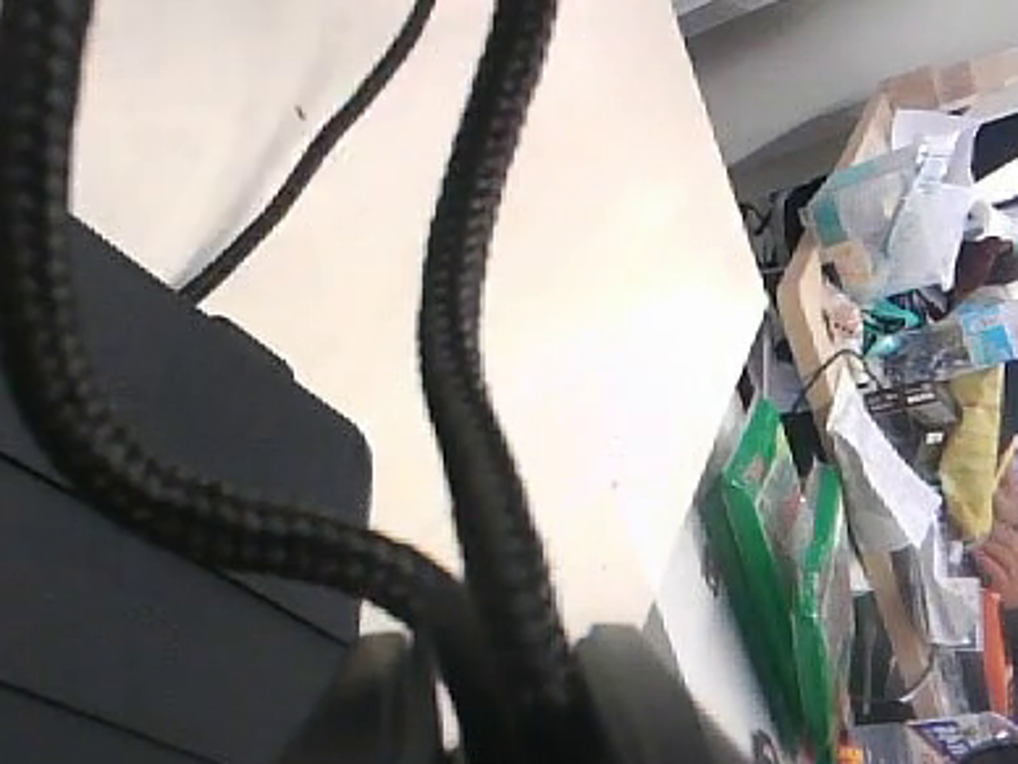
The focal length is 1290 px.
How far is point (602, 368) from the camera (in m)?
0.661
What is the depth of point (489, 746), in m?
0.100
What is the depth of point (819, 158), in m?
2.668
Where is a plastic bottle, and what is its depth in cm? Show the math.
Pixel: (982, 334)
Endpoints: (968, 303), (987, 366)
Span in pixels = √((987 - 968)² + (366 - 303)²) = 66 px
Physical span ≈ 7.8 cm
Depth = focal length × physical span / span in pixels = 1290 × 7.8 / 66 = 152.5 cm
